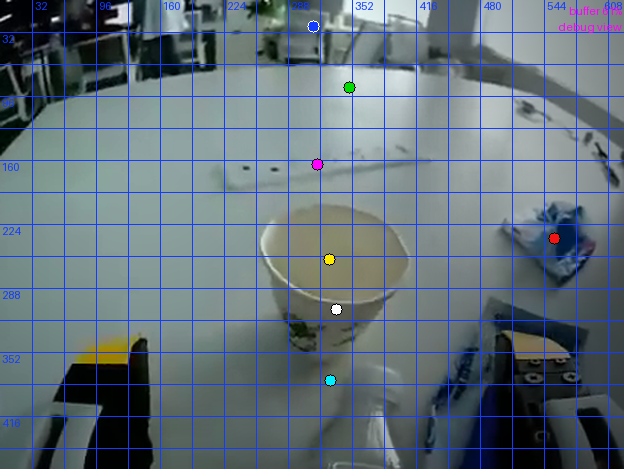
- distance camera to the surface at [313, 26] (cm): 256.9
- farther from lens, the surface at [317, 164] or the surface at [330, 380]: surface at [317, 164]
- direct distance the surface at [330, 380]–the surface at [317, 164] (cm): 26.7
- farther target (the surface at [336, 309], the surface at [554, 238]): surface at [554, 238]
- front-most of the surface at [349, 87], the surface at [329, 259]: surface at [329, 259]
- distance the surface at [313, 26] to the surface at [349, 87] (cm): 254.7
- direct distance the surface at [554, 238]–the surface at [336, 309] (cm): 26.4
